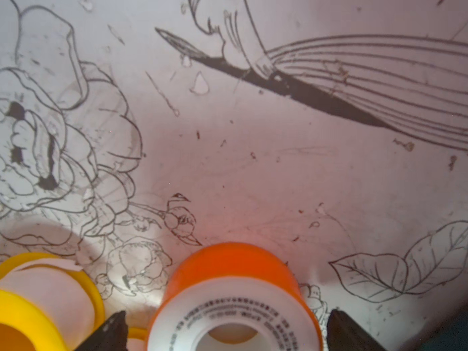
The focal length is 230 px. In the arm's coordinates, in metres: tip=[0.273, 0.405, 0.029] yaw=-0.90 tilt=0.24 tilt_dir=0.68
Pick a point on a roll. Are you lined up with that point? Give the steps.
Roll: pixel (234, 342)
Going straight down, the gripper lands at: (229, 295)
Error right in the picture ≈ 0.003 m
Error up in the picture ≈ -0.022 m
Picture right, in the arm's axes = (cos(yaw), sin(yaw)) = (cos(-0.90), sin(-0.90)) = (0.622, -0.783)
Picture up, in the arm's axes = (-sin(yaw), cos(yaw)) = (0.783, 0.622)
Move = error right × picture right + error up × picture up = 0.003 × (0.622, -0.783) + (-0.022) × (0.783, 0.622) = (-0.015, -0.016) m
New position = tip + move = (0.273, 0.405) + (-0.015, -0.016) = (0.258, 0.389) m
Length of the move = √((-0.015)² + (-0.016)²) = 0.022 m
Lined up (within 0.02 m)? 0.022 ≥ 0.02, so no
